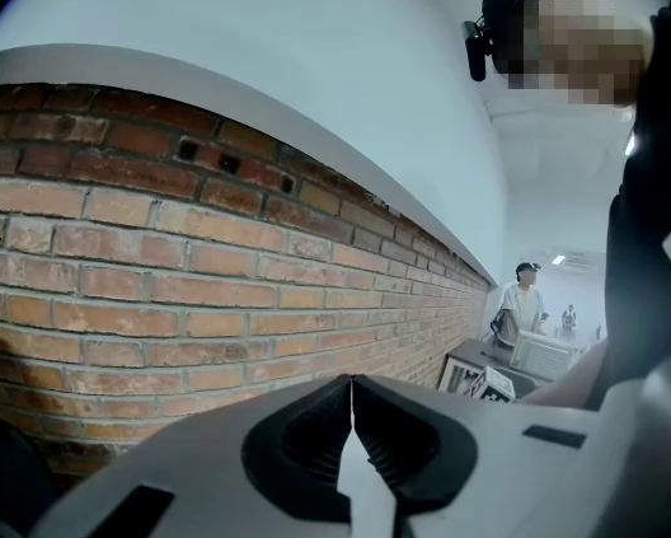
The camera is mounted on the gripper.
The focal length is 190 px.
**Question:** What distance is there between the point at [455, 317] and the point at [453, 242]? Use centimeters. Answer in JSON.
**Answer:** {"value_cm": 82.0}

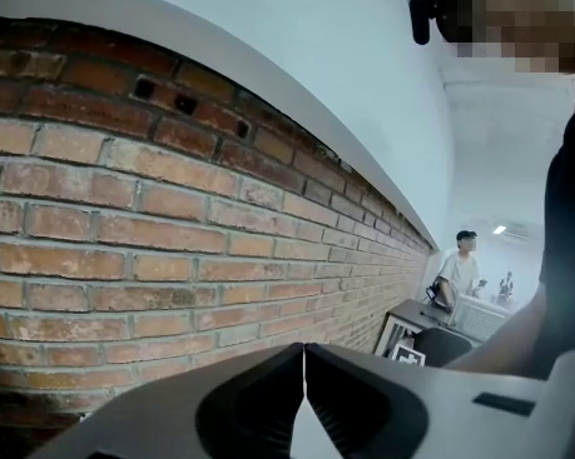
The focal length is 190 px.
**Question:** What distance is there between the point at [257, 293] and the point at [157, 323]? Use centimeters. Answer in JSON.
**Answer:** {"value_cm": 23.6}

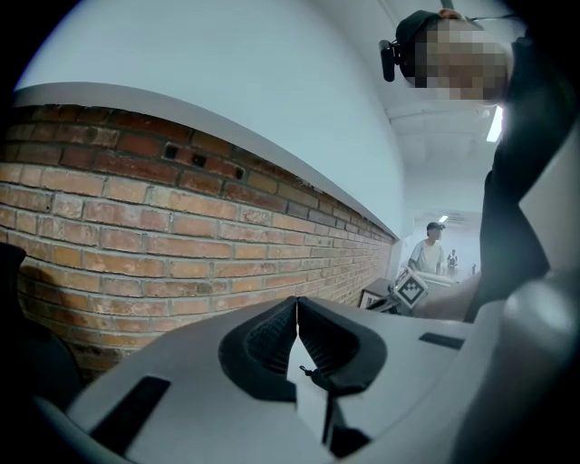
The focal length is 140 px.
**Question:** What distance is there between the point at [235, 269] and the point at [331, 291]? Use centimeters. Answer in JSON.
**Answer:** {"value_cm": 67.2}

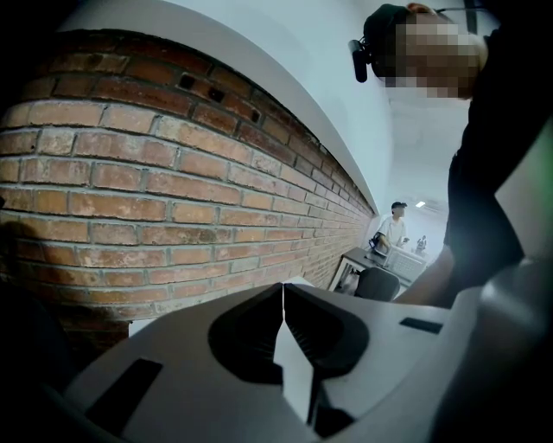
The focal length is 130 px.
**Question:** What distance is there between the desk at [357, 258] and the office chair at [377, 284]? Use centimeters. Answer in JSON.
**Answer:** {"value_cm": 41.1}

